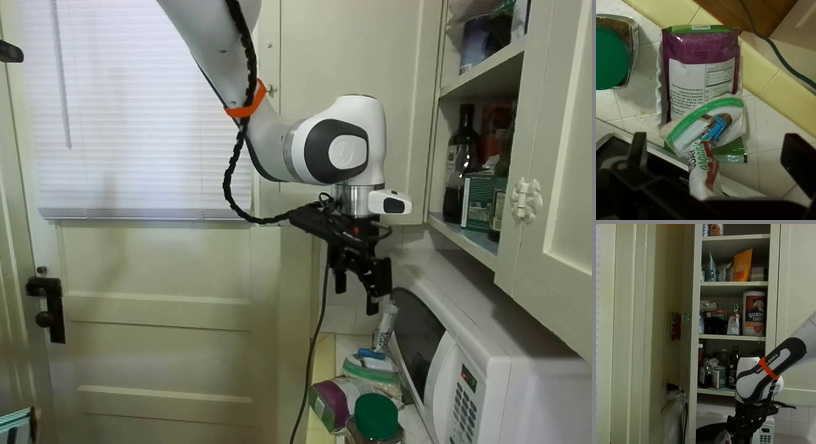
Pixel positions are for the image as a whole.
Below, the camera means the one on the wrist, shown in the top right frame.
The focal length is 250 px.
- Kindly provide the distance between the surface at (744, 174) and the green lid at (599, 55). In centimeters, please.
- Roughly 33.5 centimeters
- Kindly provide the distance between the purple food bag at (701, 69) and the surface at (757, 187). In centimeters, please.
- Roughly 27.1 centimeters
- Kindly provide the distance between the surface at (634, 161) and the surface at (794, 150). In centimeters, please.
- Roughly 9.1 centimeters
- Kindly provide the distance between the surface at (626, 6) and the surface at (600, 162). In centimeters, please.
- Roughly 21.6 centimeters
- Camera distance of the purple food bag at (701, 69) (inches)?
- Roughly 13.1 inches
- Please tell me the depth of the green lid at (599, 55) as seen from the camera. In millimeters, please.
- Roughly 249 millimeters
